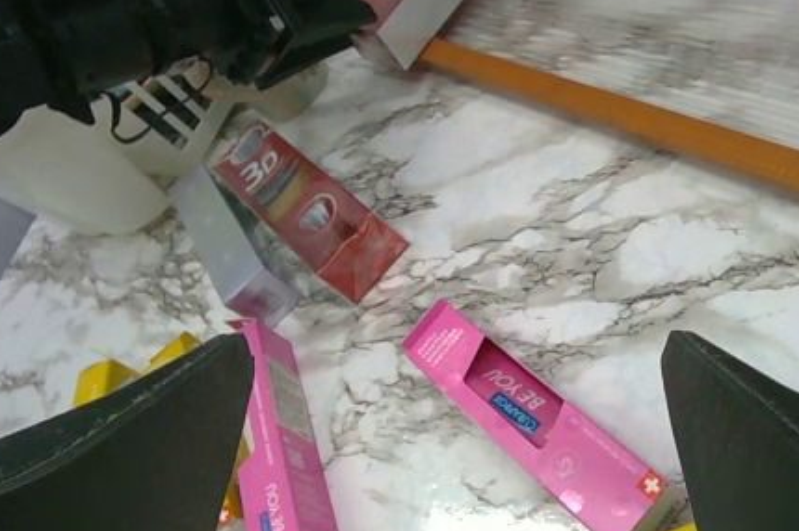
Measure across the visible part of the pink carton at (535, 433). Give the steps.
Actual size ≈ 3.7 cm
Opposite edges: (514, 457), (565, 401)
Size in pixels = sqrt((565 - 514)^2 + (457 - 401)^2) = 76 px
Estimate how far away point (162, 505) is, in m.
0.109
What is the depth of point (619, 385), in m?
0.366
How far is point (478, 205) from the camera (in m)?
0.478
